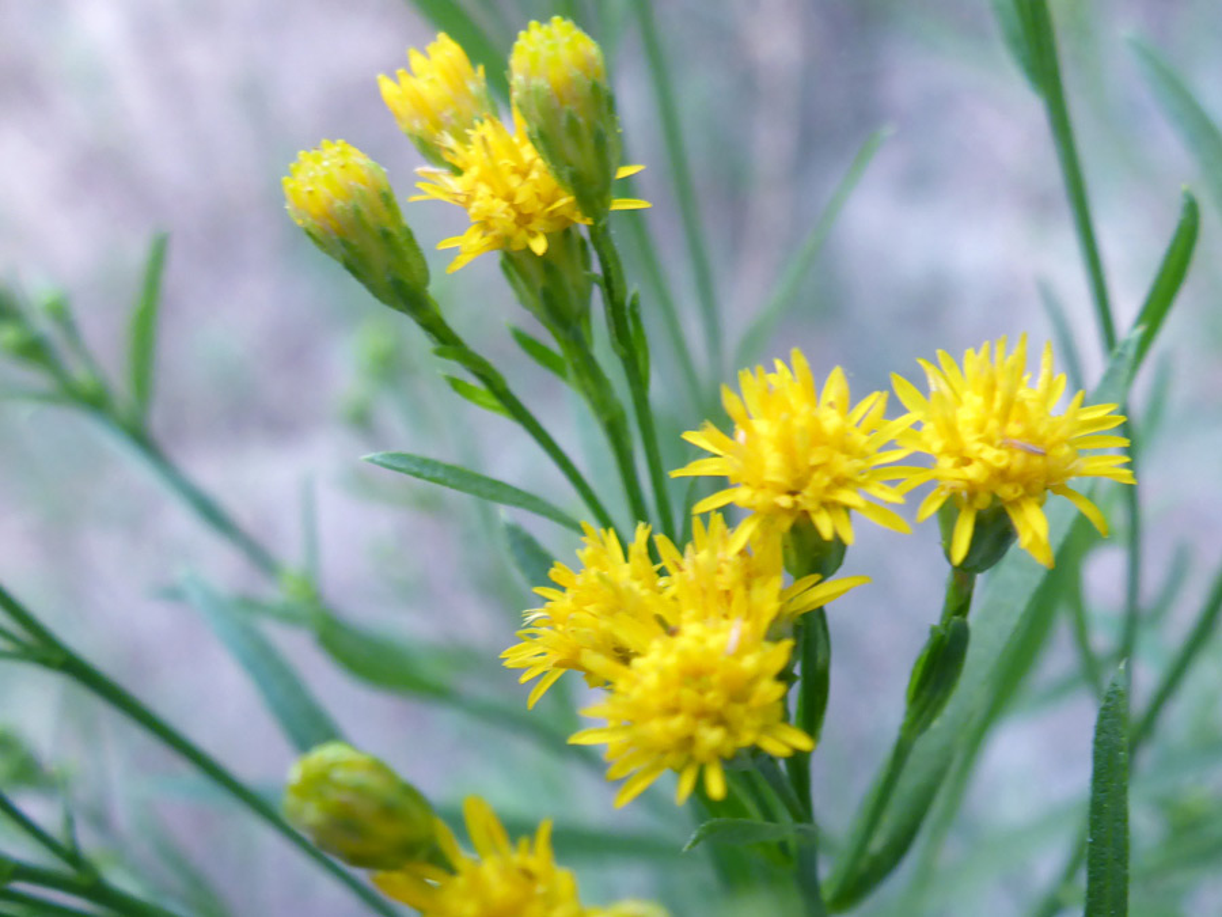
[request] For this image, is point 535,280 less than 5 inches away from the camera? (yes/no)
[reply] Yes.
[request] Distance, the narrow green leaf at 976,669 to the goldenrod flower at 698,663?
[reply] approx 0.8 inches
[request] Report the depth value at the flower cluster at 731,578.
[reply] I'd estimate 2.9 inches.
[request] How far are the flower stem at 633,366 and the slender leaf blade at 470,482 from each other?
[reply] Just about 0.4 inches.
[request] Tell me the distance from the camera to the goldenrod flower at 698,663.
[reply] Depth: 2.9 inches.
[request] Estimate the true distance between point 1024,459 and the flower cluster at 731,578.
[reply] 0.6 inches or so.
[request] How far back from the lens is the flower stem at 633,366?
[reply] The flower stem at 633,366 sits about 3.2 inches away.
